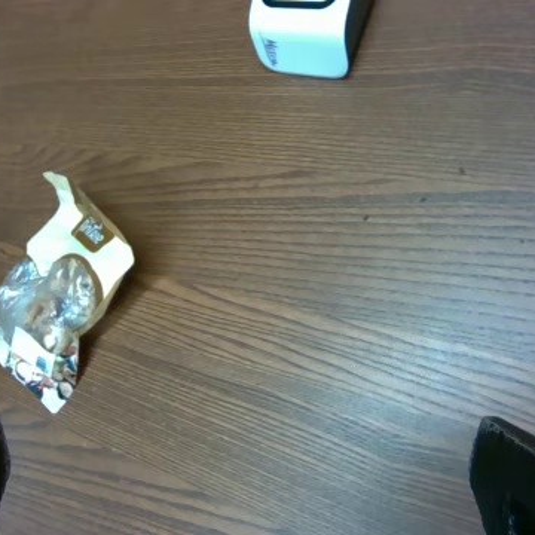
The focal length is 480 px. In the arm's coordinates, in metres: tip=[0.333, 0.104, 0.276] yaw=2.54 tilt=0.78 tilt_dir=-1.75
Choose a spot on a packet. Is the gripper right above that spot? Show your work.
Packet: at (34, 314)
Where the gripper would land: (386, 412)
Gap right in the picture ≈ -0.314 m
Gap up in the picture ≈ 0.086 m
Picture right, in the arm's axes = (cos(yaw), sin(yaw)) = (cos(2.54), sin(2.54)) = (-0.824, 0.566)
Picture up, in the arm's axes = (-sin(yaw), cos(yaw)) = (-0.566, -0.824)
Move = gap right × picture right + gap up × picture up = -0.314 × (-0.824, 0.566) + 0.086 × (-0.566, -0.824) = (0.210, -0.249) m
New position = tip + move = (0.333, 0.104) + (0.210, -0.249) = (0.543, -0.145) m
Distance to move = √(0.210² + (-0.249)²) = 0.326 m
Lined up (within 0.02 m)? 0.326 ≥ 0.02, so no
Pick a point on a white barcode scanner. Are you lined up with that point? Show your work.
White barcode scanner: at (305, 30)
Where the gripper would land: (386, 412)
Gap right in the picture ≈ -0.036 m
Gap up in the picture ≈ 0.302 m
Picture right, in the arm's axes = (cos(yaw), sin(yaw)) = (cos(2.54), sin(2.54)) = (-0.824, 0.566)
Picture up, in the arm's axes = (-sin(yaw), cos(yaw)) = (-0.566, -0.824)
Move = gap right × picture right + gap up × picture up = -0.036 × (-0.824, 0.566) + 0.302 × (-0.566, -0.824) = (-0.141, -0.269) m
New position = tip + move = (0.333, 0.104) + (-0.141, -0.269) = (0.192, -0.165) m
Distance to move = √((-0.141)² + (-0.269)²) = 0.304 m
Lined up (within 0.02 m)? 0.304 ≥ 0.02, so no
